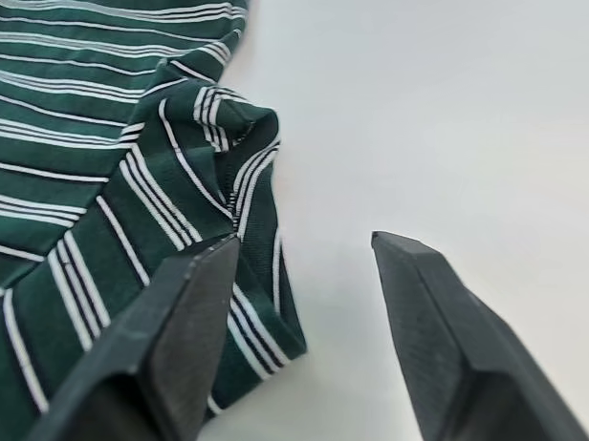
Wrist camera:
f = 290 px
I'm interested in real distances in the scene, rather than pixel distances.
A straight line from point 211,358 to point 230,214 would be 6.8 cm long.
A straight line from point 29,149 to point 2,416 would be 11.7 cm long.
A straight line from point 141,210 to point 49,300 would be 4.8 cm long.
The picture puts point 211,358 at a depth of 7.4 cm.
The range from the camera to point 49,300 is 11.2 cm.
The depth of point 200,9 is 19.1 cm.
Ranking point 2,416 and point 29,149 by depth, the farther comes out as point 29,149.
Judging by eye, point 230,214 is 12.9 cm from the camera.
